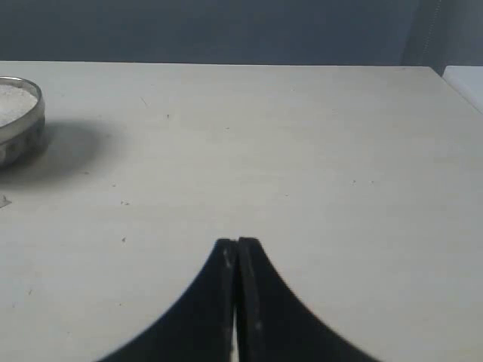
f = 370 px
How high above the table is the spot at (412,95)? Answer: 0.0 centimeters
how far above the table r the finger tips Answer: 16.1 centimeters
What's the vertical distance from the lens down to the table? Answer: 26.0 centimeters
